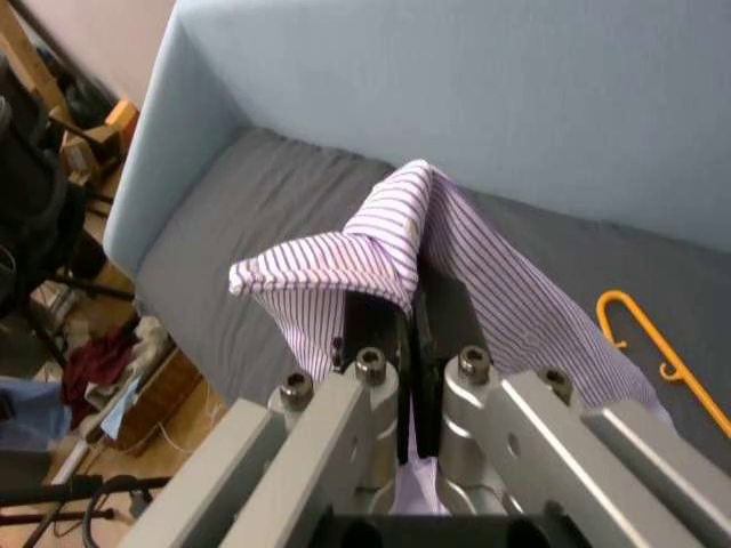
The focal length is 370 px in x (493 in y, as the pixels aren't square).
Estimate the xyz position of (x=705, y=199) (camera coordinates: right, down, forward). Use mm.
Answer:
(520, -87, 558)

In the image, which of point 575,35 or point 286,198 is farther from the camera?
point 286,198

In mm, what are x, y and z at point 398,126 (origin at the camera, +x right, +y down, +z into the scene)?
(88, -269, 893)

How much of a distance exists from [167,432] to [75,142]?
2161mm

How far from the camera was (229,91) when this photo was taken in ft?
4.444

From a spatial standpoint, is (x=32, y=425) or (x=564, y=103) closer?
(x=564, y=103)

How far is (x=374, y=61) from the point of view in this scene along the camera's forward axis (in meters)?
0.823

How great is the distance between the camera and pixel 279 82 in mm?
1115

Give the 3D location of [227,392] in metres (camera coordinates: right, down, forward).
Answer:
(-0.303, 0.198, 0.848)

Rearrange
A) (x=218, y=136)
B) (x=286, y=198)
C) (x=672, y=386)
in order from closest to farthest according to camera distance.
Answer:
1. (x=672, y=386)
2. (x=286, y=198)
3. (x=218, y=136)

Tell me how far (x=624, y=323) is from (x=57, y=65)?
13.888 feet

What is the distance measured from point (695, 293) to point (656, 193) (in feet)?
0.429

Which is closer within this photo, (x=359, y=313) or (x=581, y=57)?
(x=359, y=313)

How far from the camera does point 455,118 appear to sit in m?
0.771

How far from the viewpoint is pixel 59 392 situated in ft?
4.831

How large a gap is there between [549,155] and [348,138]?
549 mm

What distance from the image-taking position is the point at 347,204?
0.938m

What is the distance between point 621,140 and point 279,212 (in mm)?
778

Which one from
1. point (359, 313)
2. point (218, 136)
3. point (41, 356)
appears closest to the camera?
point (359, 313)

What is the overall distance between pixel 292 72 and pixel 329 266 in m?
1.038

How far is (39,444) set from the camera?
151.3cm

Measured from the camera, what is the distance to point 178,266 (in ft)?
3.760

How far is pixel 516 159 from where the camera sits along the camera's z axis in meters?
0.734
